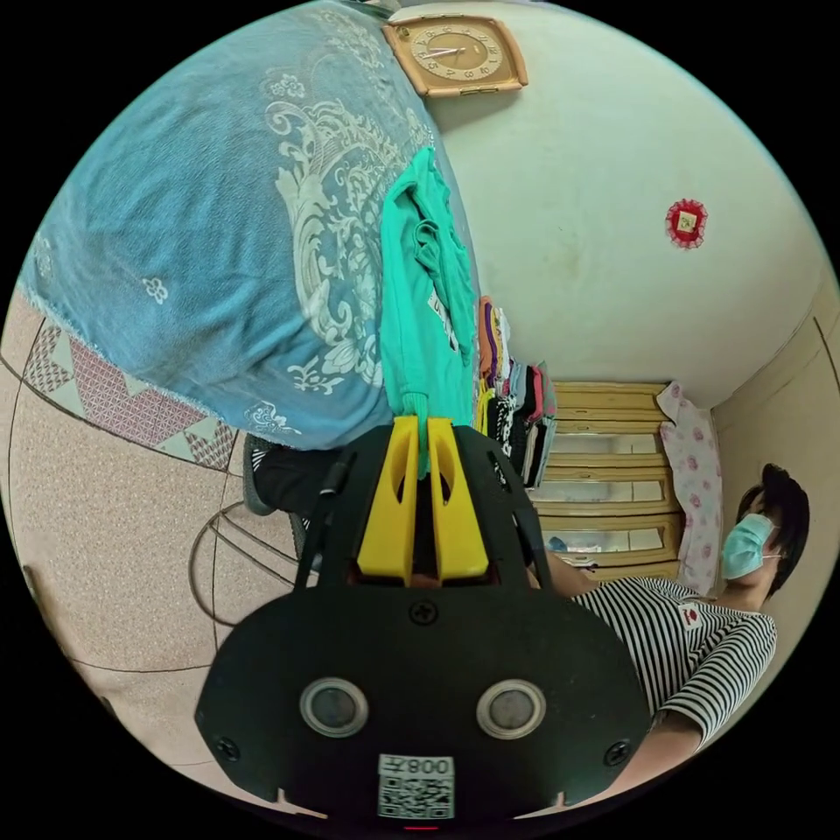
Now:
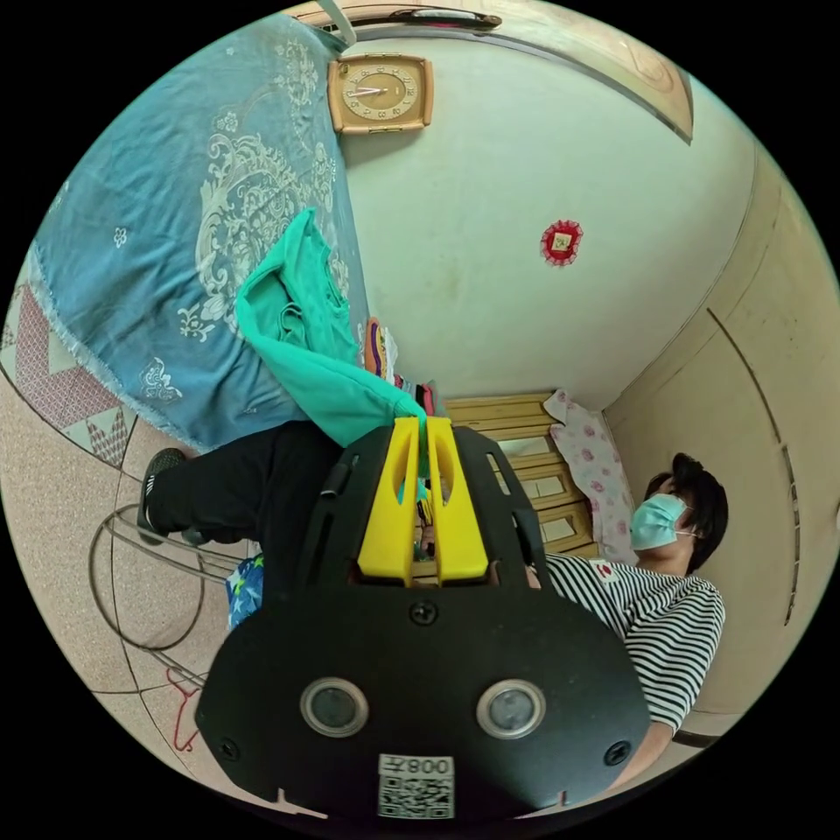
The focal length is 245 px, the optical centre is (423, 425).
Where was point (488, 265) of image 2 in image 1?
[612, 242]
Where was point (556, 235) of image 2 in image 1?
[681, 214]
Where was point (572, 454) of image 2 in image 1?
[678, 459]
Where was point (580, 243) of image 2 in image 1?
[705, 226]
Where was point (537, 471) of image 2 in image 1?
[640, 472]
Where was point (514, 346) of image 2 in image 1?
[634, 332]
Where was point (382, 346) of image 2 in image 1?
[497, 328]
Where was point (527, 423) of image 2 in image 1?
[638, 416]
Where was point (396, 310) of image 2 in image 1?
[510, 287]
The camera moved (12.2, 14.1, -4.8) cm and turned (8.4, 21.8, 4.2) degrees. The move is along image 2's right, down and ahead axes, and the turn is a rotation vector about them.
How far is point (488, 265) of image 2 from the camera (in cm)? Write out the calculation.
Same point in image 1: (612, 242)
Lens distortion: too large to triangulate
Depth ~ 138.4 cm
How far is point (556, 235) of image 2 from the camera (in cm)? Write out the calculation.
Same point in image 1: (681, 214)
Lens distortion: too large to triangulate
Depth ~ 115.4 cm
